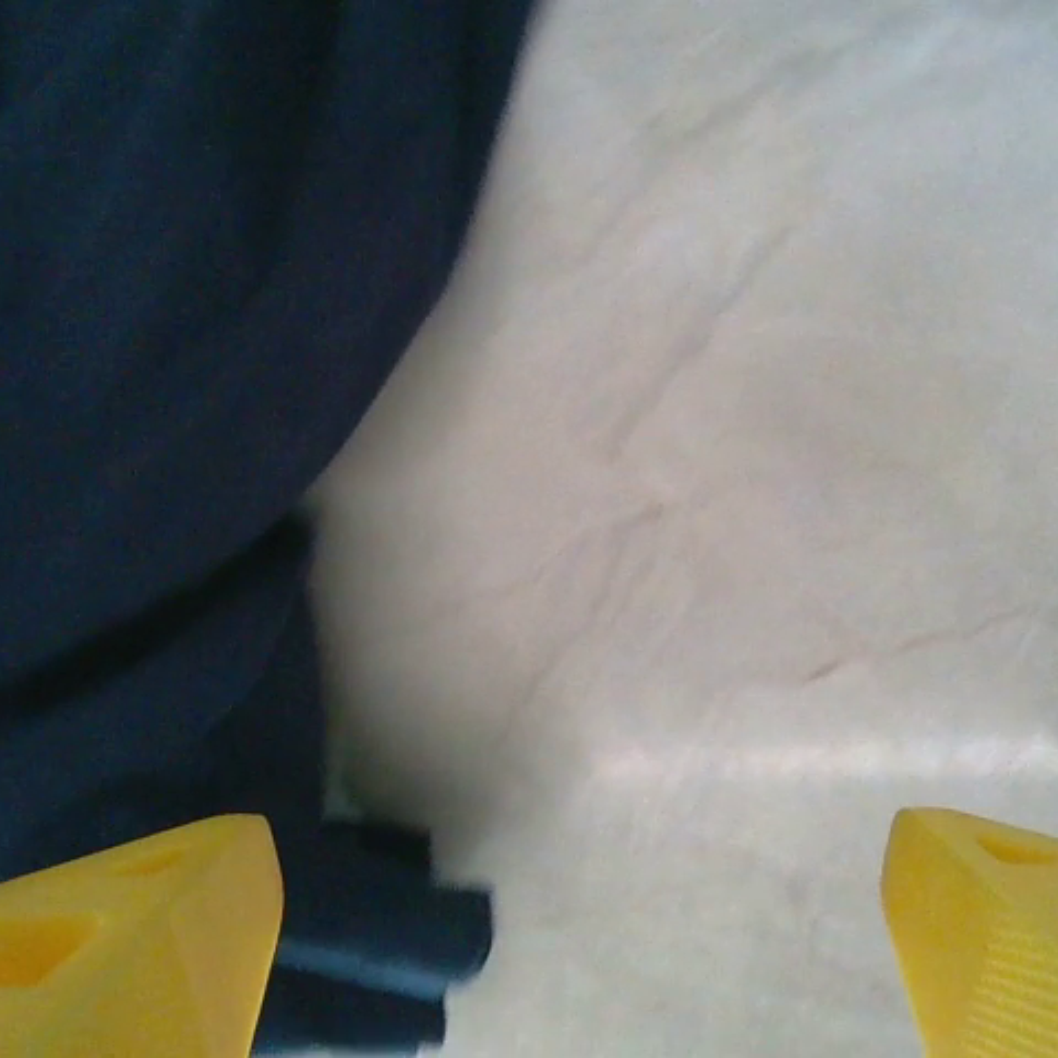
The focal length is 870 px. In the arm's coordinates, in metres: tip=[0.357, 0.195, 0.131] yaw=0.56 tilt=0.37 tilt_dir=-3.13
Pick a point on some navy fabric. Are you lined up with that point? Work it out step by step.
Navy fabric: at (168, 225)
Going straight down, the gripper lands at: (736, 552)
Offset right in the picture ~ -0.116 m
Offset up in the picture ~ 0.074 m
Picture right, in the arm's axes = (cos(yaw), sin(yaw)) = (cos(0.56), sin(0.56)) = (0.847, 0.531)
Picture up, in the arm's axes = (-sin(yaw), cos(yaw)) = (-0.531, 0.847)
Move = offset right * picture right + offset up * picture up = -0.116 * (0.847, 0.531) + 0.074 * (-0.531, 0.847) = (-0.138, 0.001) m
Goal = tip + move = (0.357, 0.195) + (-0.138, 0.001) = (0.219, 0.196) m
Length of the move = sqrt((-0.138)**2 + 0.001**2) = 0.138 m
Lined up (within 0.02 m)? 0.138 >= 0.02, so no
